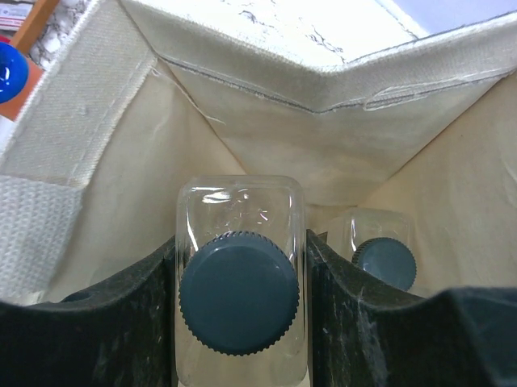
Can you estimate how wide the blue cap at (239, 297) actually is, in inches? Approximately 1.3 in
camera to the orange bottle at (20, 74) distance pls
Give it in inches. Approximately 10.4 in
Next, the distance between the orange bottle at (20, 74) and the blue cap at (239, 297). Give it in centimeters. Approximately 29.3 cm
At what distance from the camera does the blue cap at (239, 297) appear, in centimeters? Approximately 8.9 cm
